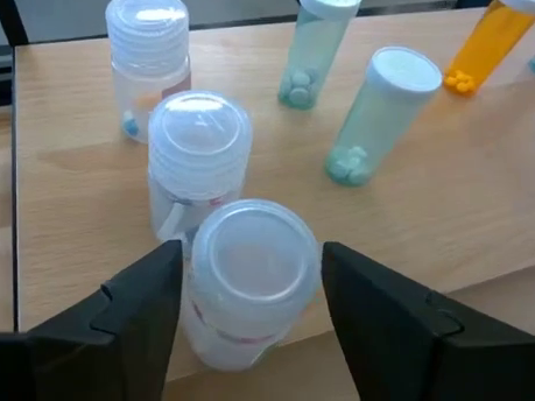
**Which side of the orange bottle at (523, 0), left or right, should a spoon go if it must sit between the orange bottle at (523, 0) and the round white cap at (402, 72) in the picture?**
left

**Pushing the orange bottle at (523, 0) from its left side in the image, would it travel toward the middle or the edge of the photo?**
the edge

**Reading the picture as a north-up map, is the round white cap at (402, 72) further south than the orange bottle at (523, 0)?**
yes

